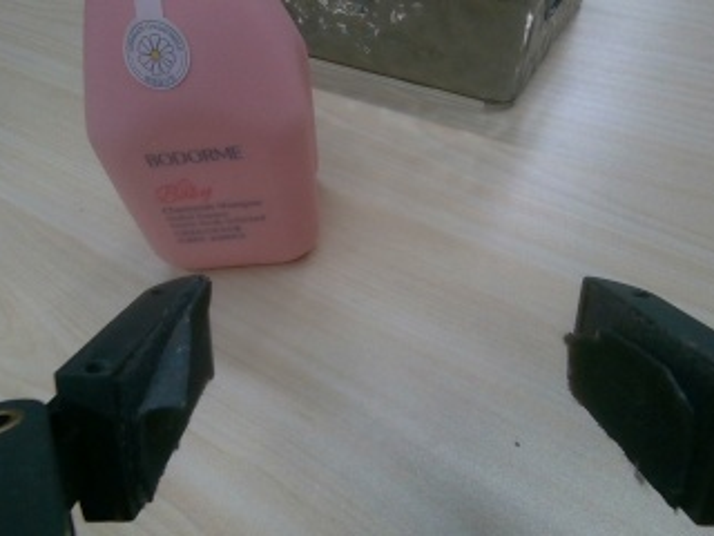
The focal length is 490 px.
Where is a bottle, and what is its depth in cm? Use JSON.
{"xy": [199, 90], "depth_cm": 13.5}
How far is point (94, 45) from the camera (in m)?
0.13
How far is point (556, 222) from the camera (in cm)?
20.5
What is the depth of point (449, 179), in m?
0.23
